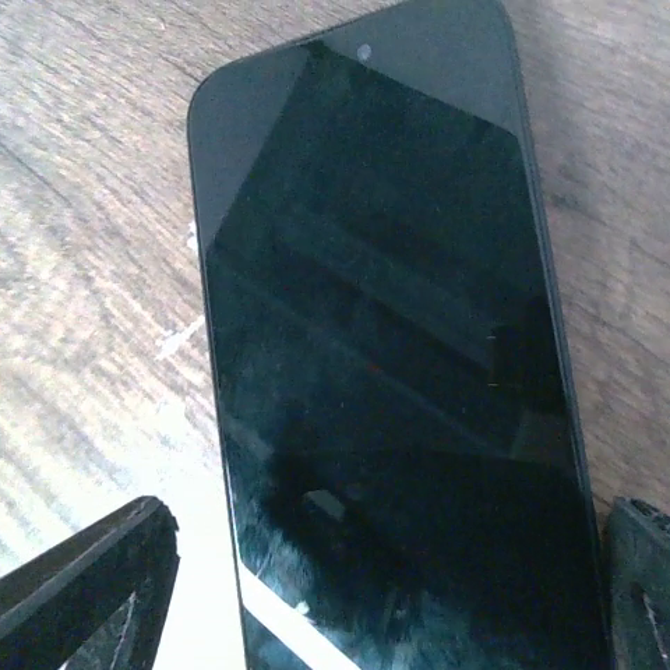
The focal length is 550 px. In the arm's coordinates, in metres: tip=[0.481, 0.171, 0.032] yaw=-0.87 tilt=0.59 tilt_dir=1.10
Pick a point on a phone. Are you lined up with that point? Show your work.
Phone: at (416, 529)
Going straight down, the gripper lands at: (397, 524)
Error right in the picture ~ 0.004 m
Error up in the picture ~ 0.000 m
Picture right, in the arm's axes = (cos(yaw), sin(yaw)) = (cos(-0.87), sin(-0.87)) = (0.645, -0.764)
Picture up, in the arm's axes = (-sin(yaw), cos(yaw)) = (0.764, 0.645)
Move = error right * picture right + error up * picture up = 0.004 * (0.645, -0.764) + 0.000 * (0.764, 0.645) = (0.003, -0.003) m
New position = tip + move = (0.481, 0.171) + (0.003, -0.003) = (0.484, 0.168) m
Length of the move = sqrt(0.003**2 + (-0.003)**2) = 0.004 m
Lined up (within 0.02 m)? 0.004 < 0.02, so yes
